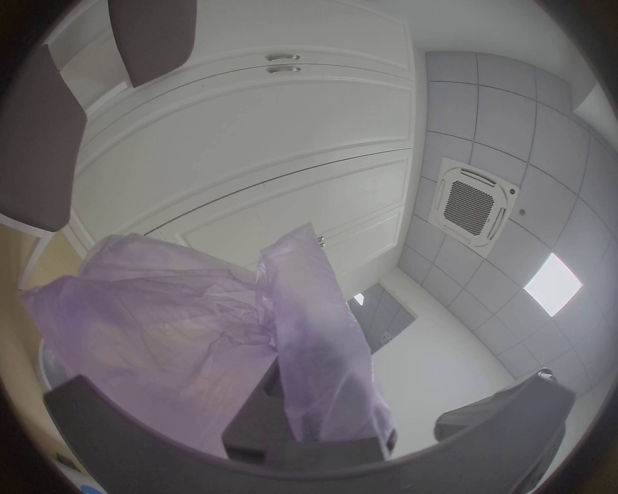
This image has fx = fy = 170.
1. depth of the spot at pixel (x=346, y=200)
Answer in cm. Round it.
82 cm or so.
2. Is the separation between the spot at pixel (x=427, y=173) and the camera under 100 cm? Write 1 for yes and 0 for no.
0
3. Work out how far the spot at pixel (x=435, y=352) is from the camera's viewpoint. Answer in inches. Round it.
Close to 68 in.
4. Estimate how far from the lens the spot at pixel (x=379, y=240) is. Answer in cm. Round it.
Close to 115 cm.
